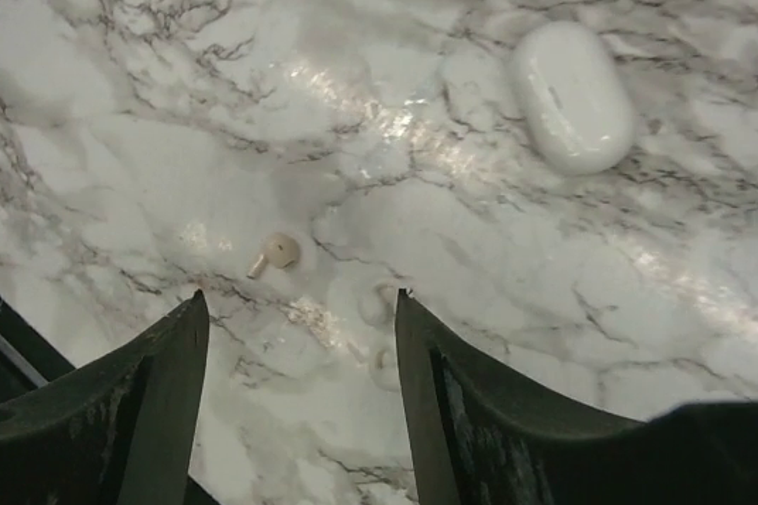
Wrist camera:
Operator: How long is the plain white oval case in reality?
Robot: I'd say 6.6 centimetres.
Operator: What distance is the plain white oval case from the camera at?
Robot: 22.7 centimetres from the camera.
